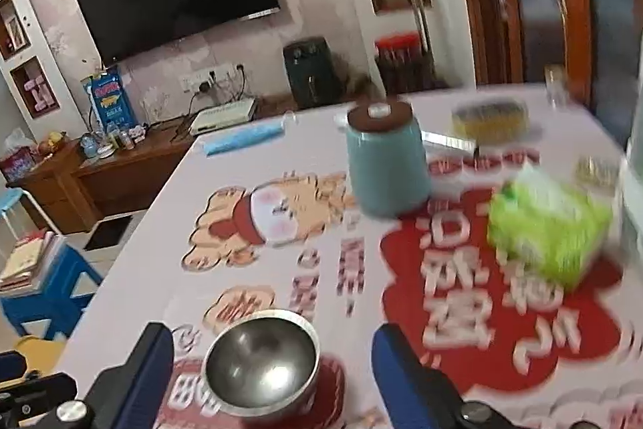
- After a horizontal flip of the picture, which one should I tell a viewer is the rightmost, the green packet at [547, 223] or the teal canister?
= the teal canister
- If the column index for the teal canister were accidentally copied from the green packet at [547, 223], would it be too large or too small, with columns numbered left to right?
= too large
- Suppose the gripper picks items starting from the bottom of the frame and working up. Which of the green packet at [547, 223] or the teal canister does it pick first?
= the green packet
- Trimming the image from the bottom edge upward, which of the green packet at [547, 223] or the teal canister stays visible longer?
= the teal canister
